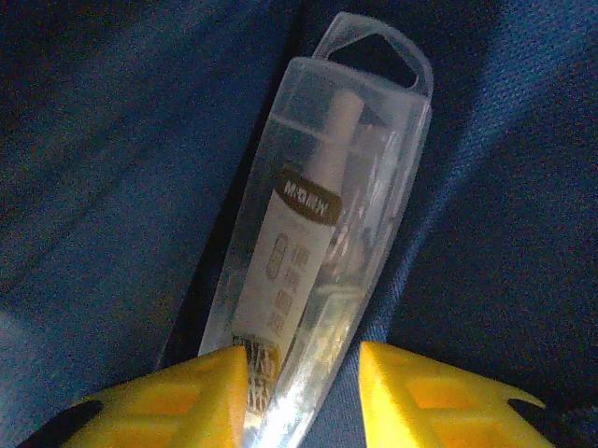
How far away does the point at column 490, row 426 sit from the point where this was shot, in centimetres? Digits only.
5.8
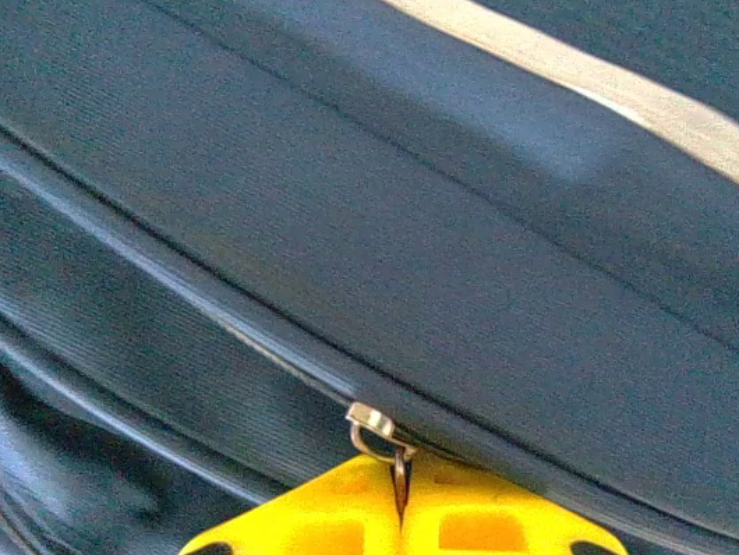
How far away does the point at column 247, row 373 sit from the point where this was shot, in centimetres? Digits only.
10.2
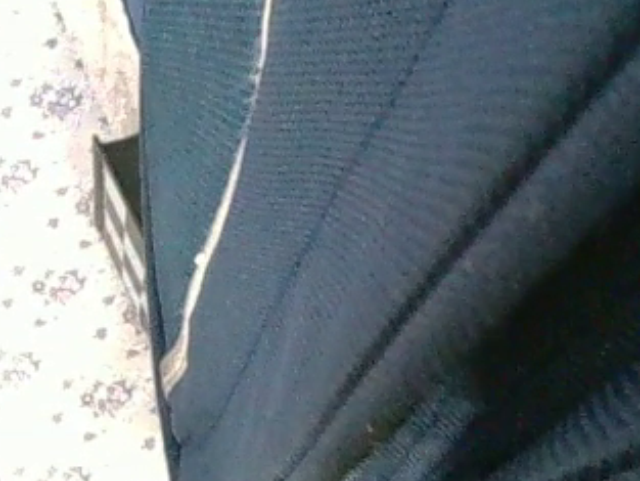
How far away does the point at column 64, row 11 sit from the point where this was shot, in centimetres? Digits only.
79.2
